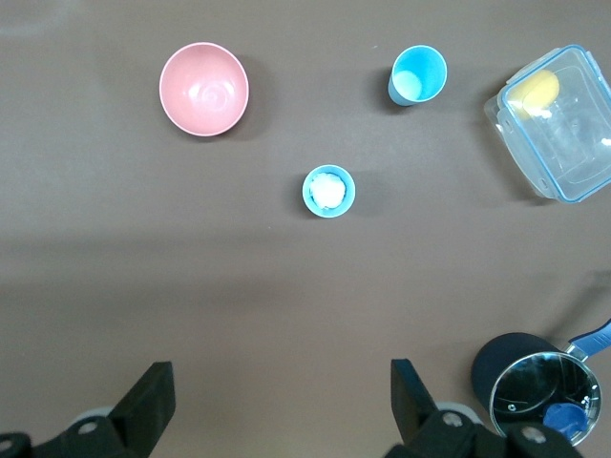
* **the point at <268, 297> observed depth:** 64.2 centimetres
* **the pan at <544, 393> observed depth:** 62.0 centimetres
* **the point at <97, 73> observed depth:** 59.8 centimetres
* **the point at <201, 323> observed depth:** 65.1 centimetres
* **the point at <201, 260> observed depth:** 63.6 centimetres
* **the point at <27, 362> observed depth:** 66.8 centimetres
